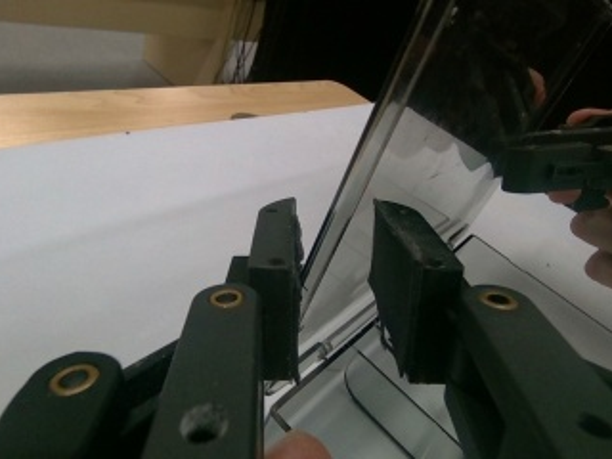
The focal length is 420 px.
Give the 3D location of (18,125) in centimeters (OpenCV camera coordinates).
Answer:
(-20.7, -7.5, 29.0)

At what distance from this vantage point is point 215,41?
1.614m

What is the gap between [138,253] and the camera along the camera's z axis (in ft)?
0.693

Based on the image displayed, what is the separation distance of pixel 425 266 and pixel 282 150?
29.7 cm

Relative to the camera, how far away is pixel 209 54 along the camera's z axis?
164.5 cm

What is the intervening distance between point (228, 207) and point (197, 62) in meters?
1.630

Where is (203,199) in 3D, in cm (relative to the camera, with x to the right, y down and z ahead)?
(-6.6, -1.9, 26.5)

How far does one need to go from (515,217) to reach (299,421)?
33.3 centimetres

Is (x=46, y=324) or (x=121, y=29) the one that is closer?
(x=46, y=324)

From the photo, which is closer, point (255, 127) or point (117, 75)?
point (255, 127)

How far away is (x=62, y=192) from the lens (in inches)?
8.85

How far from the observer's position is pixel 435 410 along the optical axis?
0.653 feet

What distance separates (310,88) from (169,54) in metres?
1.491

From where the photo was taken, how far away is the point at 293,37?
4.307 ft

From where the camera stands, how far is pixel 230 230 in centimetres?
25.1

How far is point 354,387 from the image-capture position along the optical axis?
0.193m

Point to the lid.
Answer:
[461, 115]

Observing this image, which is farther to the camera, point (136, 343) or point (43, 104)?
point (43, 104)
